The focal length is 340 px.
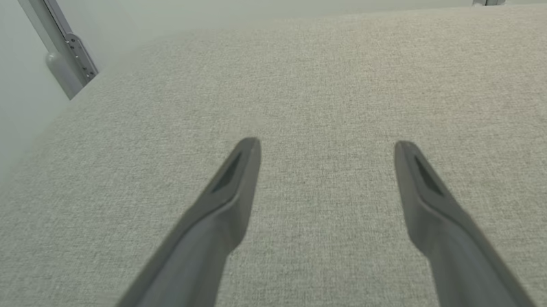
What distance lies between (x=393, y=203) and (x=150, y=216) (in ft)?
0.48

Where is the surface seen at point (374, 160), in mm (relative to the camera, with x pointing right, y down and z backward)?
(65, 5, -211)

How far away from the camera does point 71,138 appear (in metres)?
0.30

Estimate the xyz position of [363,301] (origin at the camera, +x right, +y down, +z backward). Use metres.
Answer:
(0.043, 0.070, -0.159)

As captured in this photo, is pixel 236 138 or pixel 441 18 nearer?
pixel 236 138

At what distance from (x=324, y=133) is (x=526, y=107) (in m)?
0.15

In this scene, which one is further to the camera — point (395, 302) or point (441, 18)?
point (441, 18)

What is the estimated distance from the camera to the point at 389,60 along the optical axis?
291 millimetres

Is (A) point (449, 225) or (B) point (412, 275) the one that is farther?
(B) point (412, 275)

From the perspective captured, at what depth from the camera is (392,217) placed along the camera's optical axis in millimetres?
183

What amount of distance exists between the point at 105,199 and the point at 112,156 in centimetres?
4.3

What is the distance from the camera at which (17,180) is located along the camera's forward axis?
0.28 meters

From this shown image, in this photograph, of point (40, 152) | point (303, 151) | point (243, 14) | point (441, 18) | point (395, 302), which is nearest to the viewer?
point (395, 302)

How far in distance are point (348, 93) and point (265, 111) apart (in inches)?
2.70

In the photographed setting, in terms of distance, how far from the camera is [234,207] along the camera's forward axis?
8.2cm

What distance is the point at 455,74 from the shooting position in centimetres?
26.0

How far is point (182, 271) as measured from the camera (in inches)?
2.66

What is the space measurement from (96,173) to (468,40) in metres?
0.34

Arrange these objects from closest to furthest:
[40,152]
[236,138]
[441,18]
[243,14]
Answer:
[236,138] < [40,152] < [441,18] < [243,14]

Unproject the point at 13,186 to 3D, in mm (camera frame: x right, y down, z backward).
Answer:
(-198, 25, -278)

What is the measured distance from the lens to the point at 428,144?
0.21 meters

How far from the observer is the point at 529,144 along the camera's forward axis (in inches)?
7.70

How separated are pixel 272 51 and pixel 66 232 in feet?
0.77
